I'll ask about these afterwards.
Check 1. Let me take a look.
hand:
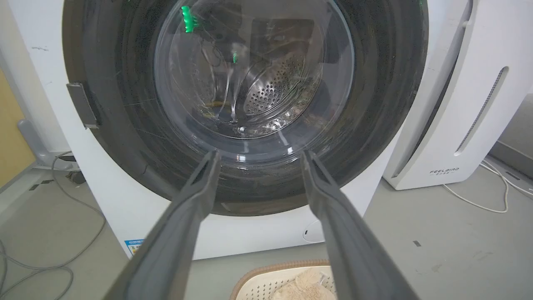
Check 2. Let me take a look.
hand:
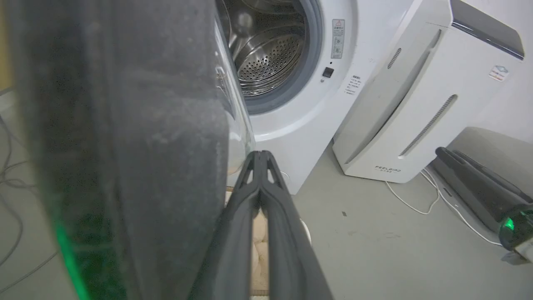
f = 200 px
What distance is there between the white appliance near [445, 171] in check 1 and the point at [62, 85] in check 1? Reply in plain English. ~112.7 cm
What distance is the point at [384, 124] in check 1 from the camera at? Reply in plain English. About 33.8 cm.
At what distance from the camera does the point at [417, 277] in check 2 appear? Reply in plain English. It's 66.8 cm away.
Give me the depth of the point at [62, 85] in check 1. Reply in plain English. 26.7 cm or so.
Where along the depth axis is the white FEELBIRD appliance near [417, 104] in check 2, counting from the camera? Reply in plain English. The white FEELBIRD appliance near [417, 104] in check 2 sits about 69.8 cm away.
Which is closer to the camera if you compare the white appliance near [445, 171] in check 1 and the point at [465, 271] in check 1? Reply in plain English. The point at [465, 271] in check 1, by the look of it.
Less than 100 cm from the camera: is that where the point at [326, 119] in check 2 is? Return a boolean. True
